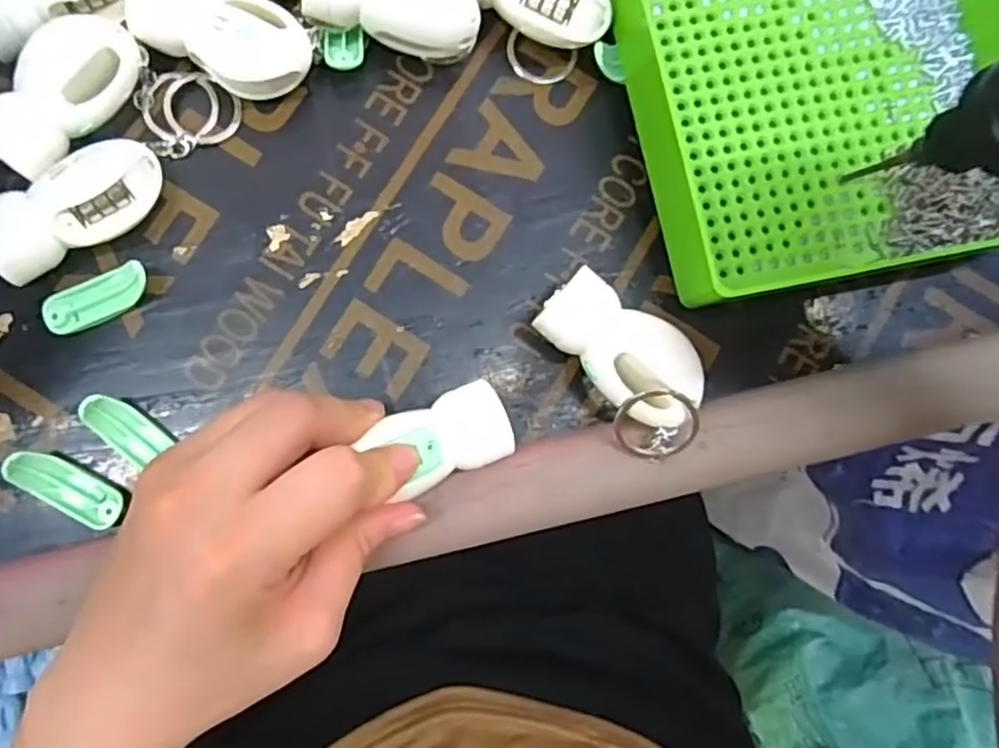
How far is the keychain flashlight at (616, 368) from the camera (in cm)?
25.9
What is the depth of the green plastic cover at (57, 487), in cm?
25.0
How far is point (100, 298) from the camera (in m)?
0.251
